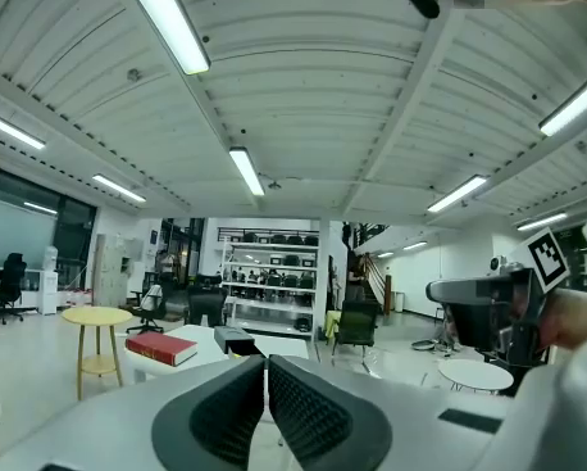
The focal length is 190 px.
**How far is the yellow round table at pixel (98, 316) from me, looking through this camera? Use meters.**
1.014

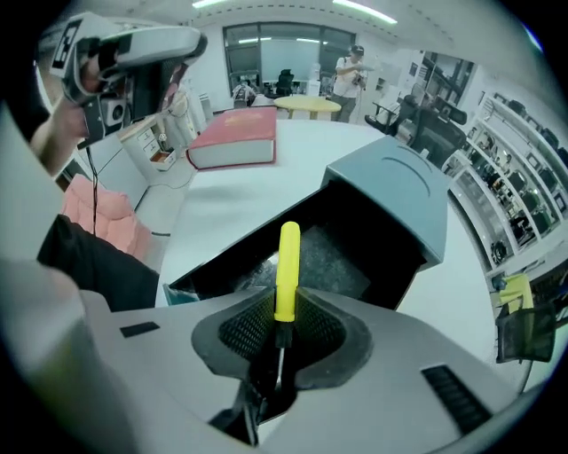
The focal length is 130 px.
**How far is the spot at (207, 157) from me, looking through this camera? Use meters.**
0.236

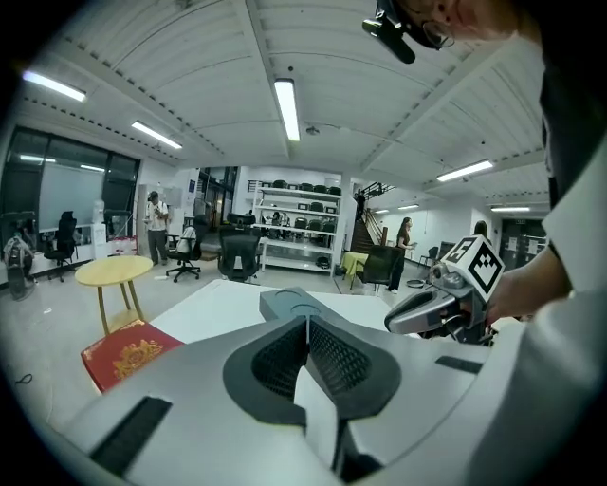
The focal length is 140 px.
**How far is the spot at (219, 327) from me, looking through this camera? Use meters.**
0.340

